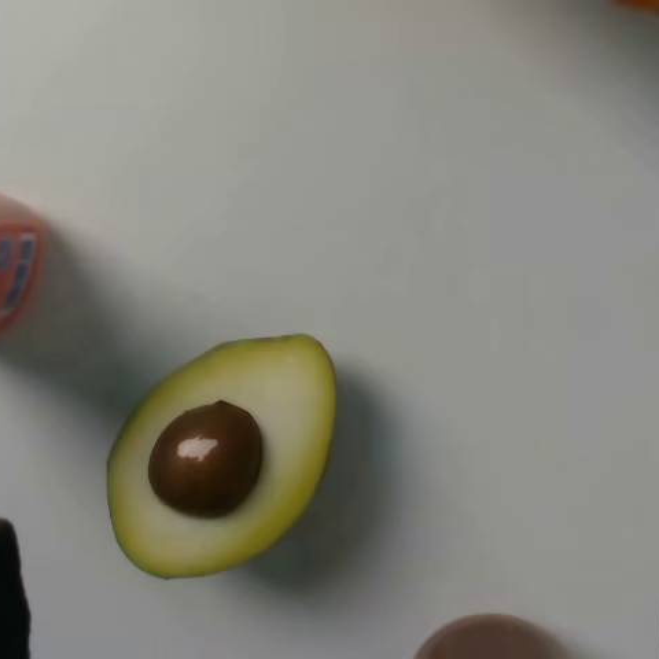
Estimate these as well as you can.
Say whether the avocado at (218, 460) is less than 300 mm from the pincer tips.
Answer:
yes
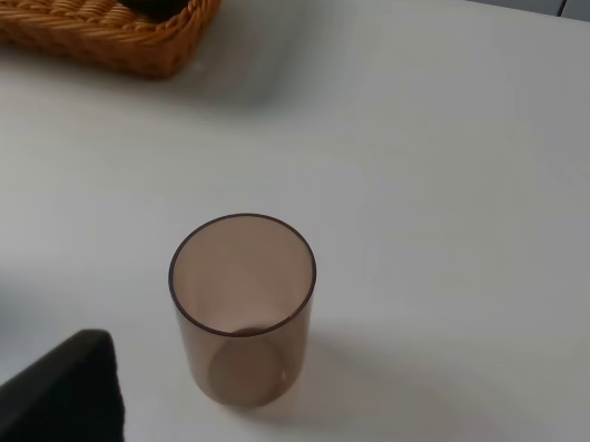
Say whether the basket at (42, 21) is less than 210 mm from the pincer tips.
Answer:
no
